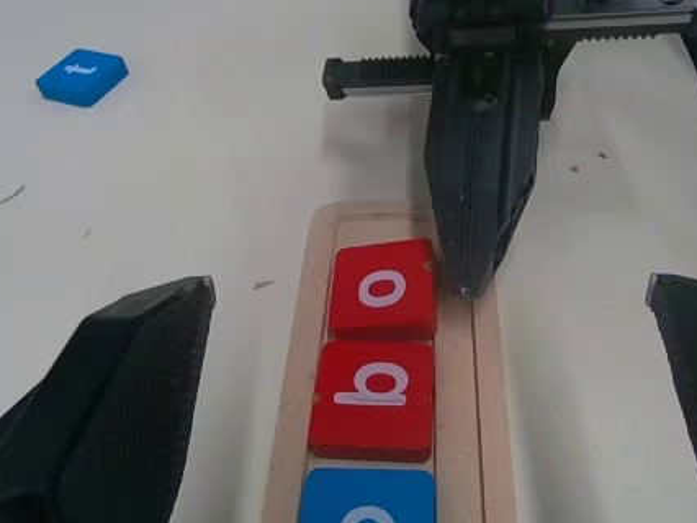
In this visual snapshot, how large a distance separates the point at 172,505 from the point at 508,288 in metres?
0.145

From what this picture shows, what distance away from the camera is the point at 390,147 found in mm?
264

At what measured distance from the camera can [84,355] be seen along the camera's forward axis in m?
0.074

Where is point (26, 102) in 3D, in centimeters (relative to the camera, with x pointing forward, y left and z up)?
(31.7, 15.6, 7.8)

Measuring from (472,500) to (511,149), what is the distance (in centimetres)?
9.6

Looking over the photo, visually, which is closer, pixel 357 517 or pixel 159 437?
pixel 159 437

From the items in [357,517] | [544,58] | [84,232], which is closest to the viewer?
[357,517]

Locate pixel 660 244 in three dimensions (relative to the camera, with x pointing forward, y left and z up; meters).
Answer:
(0.216, -0.107, 0.006)

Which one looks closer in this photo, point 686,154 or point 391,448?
point 391,448

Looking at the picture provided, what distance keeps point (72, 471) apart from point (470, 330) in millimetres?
149

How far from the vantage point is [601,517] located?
16.1 cm

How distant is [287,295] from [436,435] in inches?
2.83

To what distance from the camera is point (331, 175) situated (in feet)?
0.842

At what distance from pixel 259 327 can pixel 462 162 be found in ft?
0.276

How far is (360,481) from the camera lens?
16.5cm

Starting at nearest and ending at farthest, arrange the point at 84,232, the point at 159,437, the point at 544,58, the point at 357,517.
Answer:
the point at 159,437, the point at 357,517, the point at 544,58, the point at 84,232

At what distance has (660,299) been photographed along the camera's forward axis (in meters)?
0.099

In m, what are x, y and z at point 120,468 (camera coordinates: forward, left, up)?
(0.071, 0.025, -0.022)

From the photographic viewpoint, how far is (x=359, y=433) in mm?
173

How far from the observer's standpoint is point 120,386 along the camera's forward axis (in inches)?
2.83

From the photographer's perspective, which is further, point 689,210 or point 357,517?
point 689,210

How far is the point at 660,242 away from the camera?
0.217 m

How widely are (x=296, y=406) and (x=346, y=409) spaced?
0.060 ft
